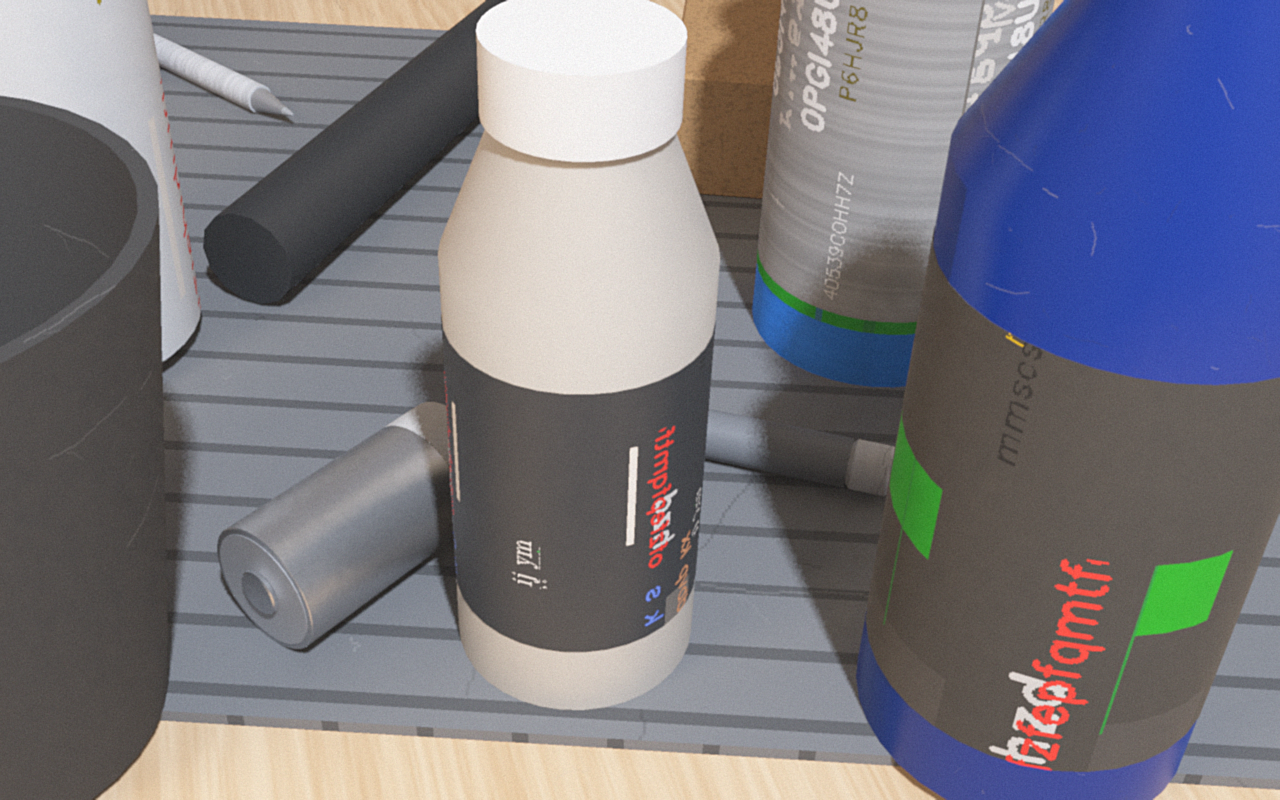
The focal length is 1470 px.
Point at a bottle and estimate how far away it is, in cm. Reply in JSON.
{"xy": [577, 355], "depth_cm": 21.8}
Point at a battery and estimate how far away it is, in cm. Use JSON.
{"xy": [343, 530], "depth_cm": 26.7}
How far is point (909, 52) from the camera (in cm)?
29.6
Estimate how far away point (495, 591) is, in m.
0.253
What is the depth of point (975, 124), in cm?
20.4
